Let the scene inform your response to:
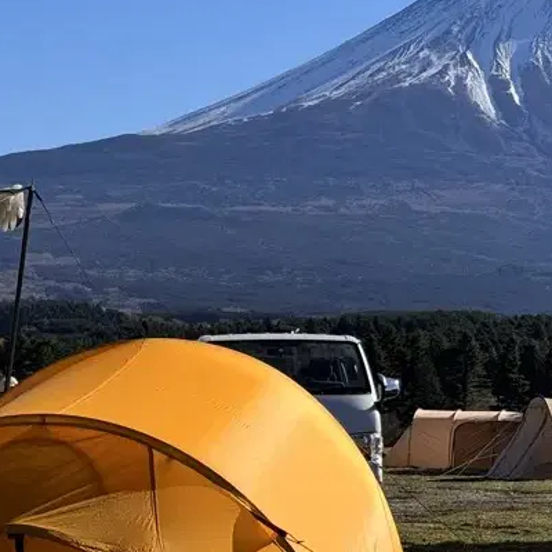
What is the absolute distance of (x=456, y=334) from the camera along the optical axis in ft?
205

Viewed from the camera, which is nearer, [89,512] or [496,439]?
[89,512]

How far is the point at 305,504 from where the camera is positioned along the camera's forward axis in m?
6.51

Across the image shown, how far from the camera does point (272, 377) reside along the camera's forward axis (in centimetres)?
738

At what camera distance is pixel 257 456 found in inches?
250

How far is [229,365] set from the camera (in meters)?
7.14

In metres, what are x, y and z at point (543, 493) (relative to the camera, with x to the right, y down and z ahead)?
(4.21, 3.43, 24.48)

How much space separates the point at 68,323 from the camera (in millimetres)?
78617

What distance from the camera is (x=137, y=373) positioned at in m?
6.63

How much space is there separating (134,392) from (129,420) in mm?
369

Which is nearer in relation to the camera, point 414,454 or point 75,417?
point 75,417

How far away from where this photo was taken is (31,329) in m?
71.4

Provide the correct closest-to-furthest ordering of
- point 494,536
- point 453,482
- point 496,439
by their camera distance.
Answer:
point 494,536 → point 453,482 → point 496,439

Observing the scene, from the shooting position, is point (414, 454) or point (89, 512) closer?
point (89, 512)

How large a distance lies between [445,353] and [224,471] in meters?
54.0

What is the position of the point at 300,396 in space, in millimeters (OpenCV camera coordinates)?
(116, 585, 7449)

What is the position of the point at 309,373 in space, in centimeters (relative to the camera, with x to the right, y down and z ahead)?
(36, 105, 1666)

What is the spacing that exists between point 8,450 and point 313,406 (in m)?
1.99

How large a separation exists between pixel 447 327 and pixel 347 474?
2455 inches

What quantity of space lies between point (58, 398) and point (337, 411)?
9.80 metres

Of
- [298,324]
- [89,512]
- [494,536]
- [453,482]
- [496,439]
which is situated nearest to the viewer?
[89,512]

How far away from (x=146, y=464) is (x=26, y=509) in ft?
1.66

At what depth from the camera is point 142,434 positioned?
5853 millimetres
